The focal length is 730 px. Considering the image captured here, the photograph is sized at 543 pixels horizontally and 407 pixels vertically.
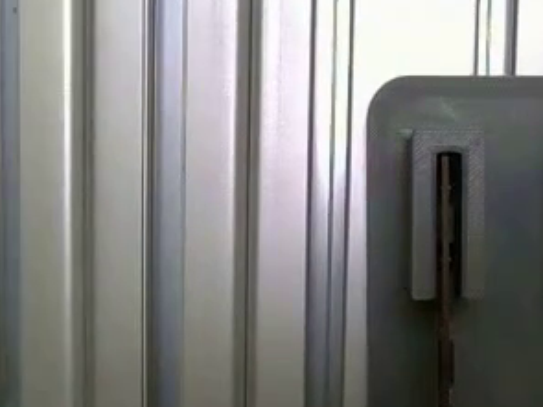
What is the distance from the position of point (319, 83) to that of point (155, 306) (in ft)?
0.216

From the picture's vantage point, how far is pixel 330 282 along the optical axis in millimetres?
173

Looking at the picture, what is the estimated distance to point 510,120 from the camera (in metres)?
0.163

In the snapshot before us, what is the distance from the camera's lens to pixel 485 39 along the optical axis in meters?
0.170

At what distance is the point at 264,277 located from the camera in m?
0.175

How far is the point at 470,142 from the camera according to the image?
0.150 metres

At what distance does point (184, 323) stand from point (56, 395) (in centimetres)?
3.6

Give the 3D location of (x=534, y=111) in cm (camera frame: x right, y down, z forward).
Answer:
(6.0, -2.1, 16.3)

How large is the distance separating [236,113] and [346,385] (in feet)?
0.229

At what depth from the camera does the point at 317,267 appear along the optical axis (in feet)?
0.570

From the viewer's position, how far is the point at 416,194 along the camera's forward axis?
0.150 metres

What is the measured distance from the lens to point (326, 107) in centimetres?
17.4

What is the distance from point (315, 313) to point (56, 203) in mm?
67

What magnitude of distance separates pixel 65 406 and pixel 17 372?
14mm

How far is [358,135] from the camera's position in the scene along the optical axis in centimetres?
17.2

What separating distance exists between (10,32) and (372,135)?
89mm

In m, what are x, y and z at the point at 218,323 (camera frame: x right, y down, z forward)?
(-0.012, 0.029, 0.177)

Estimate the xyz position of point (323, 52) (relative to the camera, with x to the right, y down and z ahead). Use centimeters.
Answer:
(1.3, -3.5, 17.5)
